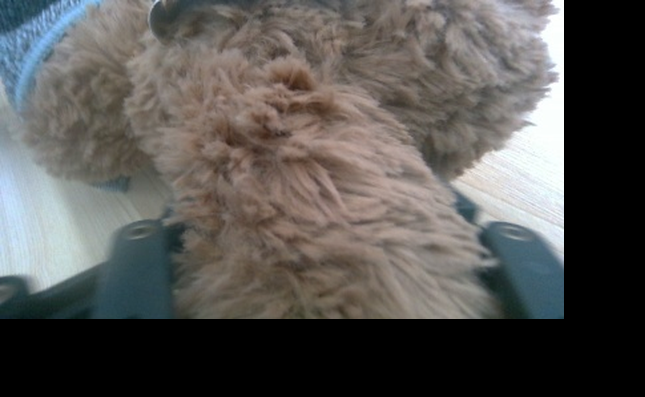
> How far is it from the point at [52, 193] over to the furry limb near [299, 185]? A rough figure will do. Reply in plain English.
Straight-line distance, the point at [52, 193] to the furry limb near [299, 185]: 221 mm.
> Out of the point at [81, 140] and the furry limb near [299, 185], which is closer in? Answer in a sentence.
Of the point at [81, 140] and the furry limb near [299, 185], nearest the camera position is the furry limb near [299, 185].
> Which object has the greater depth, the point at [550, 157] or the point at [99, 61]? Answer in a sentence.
Of the point at [550, 157] and the point at [99, 61], the camera is farther from the point at [550, 157].
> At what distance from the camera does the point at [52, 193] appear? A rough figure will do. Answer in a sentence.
The camera is separated from the point at [52, 193] by 206 mm.
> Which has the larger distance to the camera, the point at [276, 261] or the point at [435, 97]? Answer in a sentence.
Of the point at [276, 261] and the point at [435, 97], the one with the larger depth is the point at [435, 97].
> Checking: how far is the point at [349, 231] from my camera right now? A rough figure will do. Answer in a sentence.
The point at [349, 231] lies at roughly 61 mm from the camera.
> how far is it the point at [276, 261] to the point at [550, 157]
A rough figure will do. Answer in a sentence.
The distance of the point at [276, 261] from the point at [550, 157] is about 187 mm.
